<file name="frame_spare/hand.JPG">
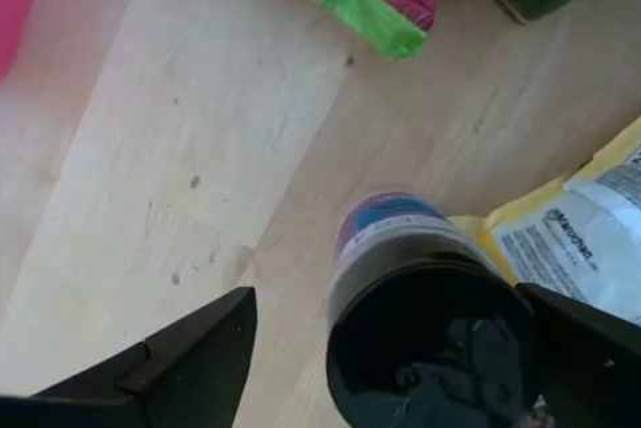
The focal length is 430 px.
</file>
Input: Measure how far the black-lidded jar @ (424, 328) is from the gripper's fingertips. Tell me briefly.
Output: 27 mm, roughly.
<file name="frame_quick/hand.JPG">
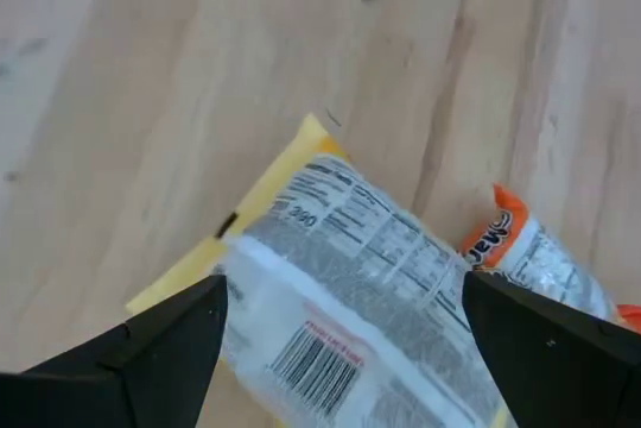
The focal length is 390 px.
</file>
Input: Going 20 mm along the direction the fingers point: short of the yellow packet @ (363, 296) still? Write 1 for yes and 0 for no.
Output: 1
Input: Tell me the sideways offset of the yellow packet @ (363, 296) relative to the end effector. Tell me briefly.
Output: Something like 11 mm right.
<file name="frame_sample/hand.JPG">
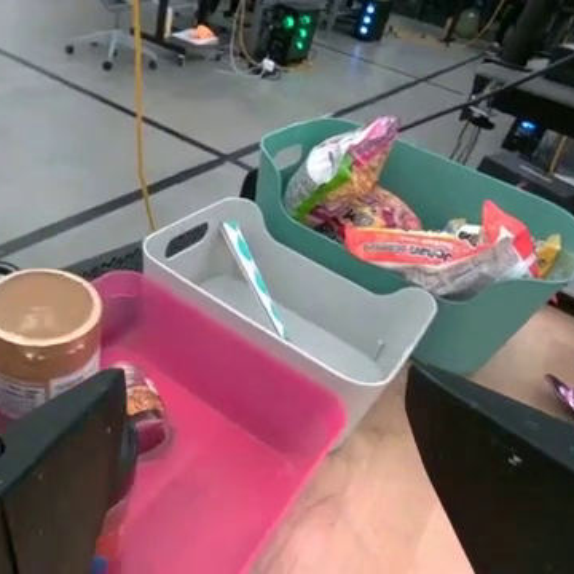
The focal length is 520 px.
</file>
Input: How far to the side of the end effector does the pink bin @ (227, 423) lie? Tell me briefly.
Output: Something like 2 mm left.
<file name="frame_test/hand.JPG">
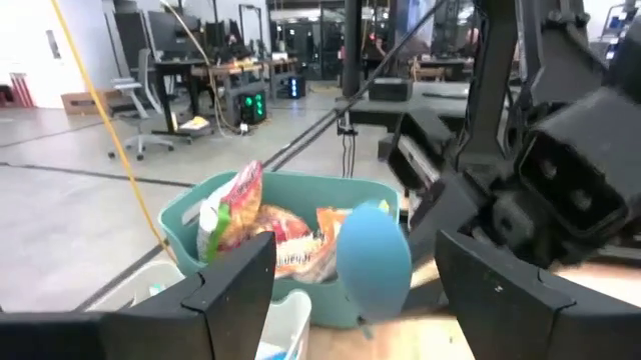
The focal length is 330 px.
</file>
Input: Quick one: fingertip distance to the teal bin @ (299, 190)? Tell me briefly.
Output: 374 mm in a straight line.
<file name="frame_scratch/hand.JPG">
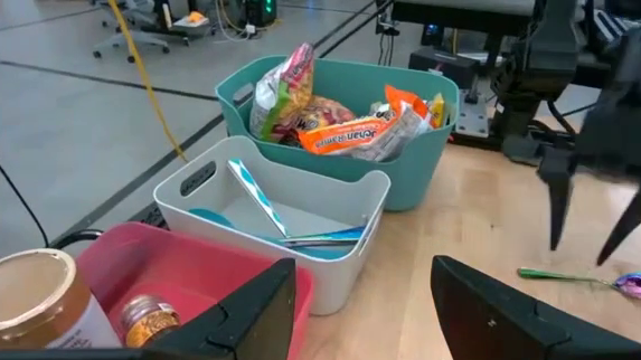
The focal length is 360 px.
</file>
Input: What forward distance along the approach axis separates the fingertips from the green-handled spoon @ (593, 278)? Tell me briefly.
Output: About 220 mm along the axis.
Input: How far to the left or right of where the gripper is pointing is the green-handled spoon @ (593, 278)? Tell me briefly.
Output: Just about 258 mm right.
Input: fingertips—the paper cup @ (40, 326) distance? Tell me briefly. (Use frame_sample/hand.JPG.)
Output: That's about 175 mm.
